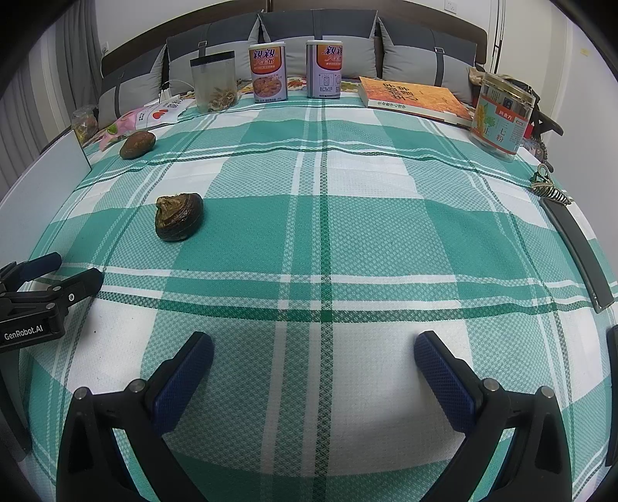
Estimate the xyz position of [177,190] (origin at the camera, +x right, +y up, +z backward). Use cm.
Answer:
(-12.6, 7.0, -18.9)

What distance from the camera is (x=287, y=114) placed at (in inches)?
11.72

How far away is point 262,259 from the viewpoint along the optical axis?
0.457ft

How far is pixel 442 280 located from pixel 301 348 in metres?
0.091

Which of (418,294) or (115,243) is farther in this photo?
(115,243)

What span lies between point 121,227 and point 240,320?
0.521ft

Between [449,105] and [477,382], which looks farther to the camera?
[449,105]

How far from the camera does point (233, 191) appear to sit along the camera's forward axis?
7.15 inches

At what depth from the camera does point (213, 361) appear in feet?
0.339

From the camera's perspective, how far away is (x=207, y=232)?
0.508 feet

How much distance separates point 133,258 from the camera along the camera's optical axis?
0.468ft

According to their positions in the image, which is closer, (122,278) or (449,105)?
(122,278)

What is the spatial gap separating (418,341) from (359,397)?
3.9cm

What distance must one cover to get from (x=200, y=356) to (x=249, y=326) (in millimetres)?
31

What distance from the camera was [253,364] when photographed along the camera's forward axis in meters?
0.103

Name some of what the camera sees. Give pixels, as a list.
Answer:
- dark strap (575, 247)
- tin (502, 115)

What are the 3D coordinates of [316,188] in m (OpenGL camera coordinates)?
(0.003, 0.060, -0.180)

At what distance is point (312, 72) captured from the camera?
0.313 meters
